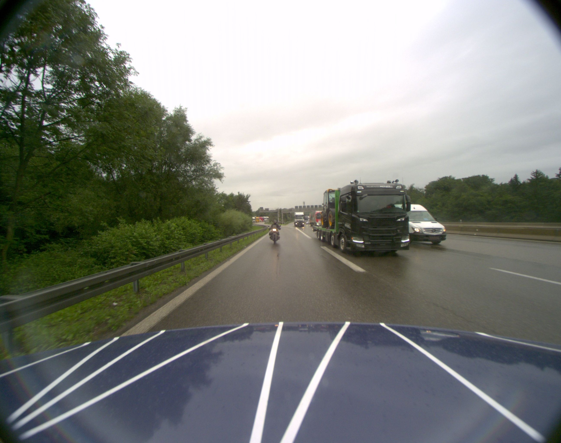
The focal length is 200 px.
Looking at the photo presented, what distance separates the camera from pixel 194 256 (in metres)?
6.55

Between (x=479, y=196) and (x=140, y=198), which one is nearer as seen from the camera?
(x=140, y=198)

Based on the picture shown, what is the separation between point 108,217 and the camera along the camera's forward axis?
16.6 m

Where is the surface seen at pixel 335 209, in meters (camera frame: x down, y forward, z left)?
(-0.75, 10.53, -2.88)

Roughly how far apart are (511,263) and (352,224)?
5.59 metres

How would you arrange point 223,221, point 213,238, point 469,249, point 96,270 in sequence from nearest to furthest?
point 96,270, point 469,249, point 213,238, point 223,221

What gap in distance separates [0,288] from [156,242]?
725 cm

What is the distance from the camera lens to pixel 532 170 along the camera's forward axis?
7082 cm

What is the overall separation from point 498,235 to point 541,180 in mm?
92540

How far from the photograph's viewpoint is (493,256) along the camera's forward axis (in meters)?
8.44

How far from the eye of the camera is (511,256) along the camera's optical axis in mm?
8455

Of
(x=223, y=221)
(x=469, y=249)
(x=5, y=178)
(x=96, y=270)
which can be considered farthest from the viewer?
(x=223, y=221)

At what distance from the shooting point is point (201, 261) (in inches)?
338

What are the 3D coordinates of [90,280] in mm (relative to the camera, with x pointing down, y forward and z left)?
(2546, 8848, 8575)

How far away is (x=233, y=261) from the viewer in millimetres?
8769

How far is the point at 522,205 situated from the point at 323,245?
107 m

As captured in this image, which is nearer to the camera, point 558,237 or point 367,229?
point 367,229

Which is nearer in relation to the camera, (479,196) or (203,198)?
(203,198)

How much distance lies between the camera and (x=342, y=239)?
918 cm

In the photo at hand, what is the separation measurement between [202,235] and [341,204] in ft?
47.7

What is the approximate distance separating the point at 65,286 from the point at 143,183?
13.2 meters

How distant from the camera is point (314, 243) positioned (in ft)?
47.9

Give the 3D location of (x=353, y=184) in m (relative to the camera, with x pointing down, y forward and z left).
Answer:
(-1.70, 8.61, -3.15)
